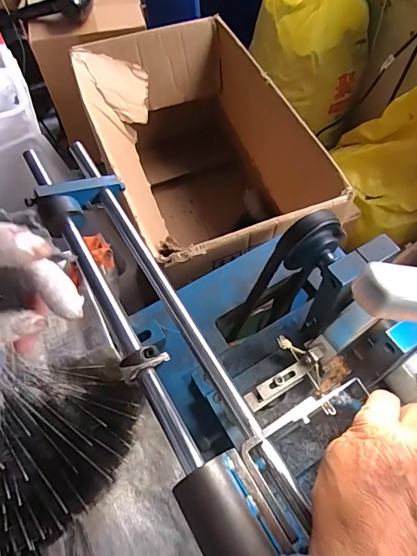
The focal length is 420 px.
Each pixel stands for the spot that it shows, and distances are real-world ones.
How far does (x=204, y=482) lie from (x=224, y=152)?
85.0 centimetres

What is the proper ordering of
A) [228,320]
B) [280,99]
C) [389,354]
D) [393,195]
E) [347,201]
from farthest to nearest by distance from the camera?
[393,195] → [280,99] → [347,201] → [228,320] → [389,354]

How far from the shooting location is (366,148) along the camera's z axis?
1.000m

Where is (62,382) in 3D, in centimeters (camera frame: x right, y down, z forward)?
(-14.2, 10.0, 41.5)

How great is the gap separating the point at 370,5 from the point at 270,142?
0.541m

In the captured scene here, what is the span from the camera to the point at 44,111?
1.532m

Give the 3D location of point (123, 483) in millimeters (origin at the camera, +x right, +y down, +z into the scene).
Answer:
(-76, 184, 392)

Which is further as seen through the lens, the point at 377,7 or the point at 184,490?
the point at 377,7

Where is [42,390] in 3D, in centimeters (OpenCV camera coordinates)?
(-15.8, 10.6, 41.0)

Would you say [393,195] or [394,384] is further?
[393,195]

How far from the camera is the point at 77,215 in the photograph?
0.395m

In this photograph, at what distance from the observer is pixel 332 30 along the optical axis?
0.896 metres

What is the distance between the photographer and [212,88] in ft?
2.916

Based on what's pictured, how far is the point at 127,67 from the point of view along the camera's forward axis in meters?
0.807

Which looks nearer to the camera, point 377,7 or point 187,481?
point 187,481

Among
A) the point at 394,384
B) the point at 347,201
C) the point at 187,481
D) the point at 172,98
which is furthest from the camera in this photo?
the point at 172,98

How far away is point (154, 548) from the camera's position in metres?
0.368

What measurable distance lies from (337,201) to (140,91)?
46.7 cm

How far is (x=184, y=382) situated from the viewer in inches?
17.26

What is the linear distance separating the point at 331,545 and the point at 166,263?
363 millimetres

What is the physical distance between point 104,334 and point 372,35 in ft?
3.444

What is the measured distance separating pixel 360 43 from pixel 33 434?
1.101 meters

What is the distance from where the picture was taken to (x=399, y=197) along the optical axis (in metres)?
0.999
